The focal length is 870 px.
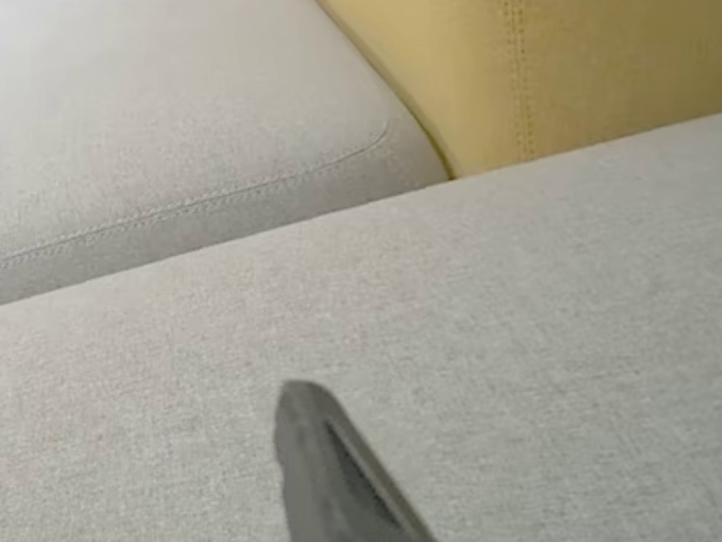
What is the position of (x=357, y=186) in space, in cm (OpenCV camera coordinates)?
(-0.5, -6.1, 66.9)

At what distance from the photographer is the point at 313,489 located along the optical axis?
3.61 inches

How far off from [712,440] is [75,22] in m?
1.088

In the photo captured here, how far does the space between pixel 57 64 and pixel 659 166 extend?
2.369 feet

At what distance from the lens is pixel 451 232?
437 millimetres

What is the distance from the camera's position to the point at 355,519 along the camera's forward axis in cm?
8.7

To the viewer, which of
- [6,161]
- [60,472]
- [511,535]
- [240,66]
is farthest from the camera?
[240,66]

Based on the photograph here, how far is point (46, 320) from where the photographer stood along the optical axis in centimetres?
43.9

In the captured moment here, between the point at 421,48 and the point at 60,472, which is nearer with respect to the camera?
the point at 60,472

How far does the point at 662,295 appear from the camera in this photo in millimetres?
357

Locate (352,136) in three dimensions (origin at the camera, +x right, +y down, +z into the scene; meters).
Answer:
(-0.009, -0.100, 0.689)

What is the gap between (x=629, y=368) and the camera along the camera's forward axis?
322mm

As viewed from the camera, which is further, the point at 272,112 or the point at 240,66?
the point at 240,66

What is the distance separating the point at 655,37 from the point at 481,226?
0.741 feet

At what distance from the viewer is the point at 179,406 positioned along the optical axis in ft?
1.101

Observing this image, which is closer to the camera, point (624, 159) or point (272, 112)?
point (624, 159)

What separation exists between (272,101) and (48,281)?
23.5 cm

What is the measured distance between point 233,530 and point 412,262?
17.4 centimetres

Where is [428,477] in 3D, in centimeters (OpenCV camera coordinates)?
(2.0, 6.5, 28.7)

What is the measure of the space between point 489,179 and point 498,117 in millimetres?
157

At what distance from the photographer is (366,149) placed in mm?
683

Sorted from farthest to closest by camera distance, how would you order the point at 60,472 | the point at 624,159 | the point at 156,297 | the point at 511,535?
the point at 624,159, the point at 156,297, the point at 60,472, the point at 511,535

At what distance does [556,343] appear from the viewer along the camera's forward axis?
0.339 metres
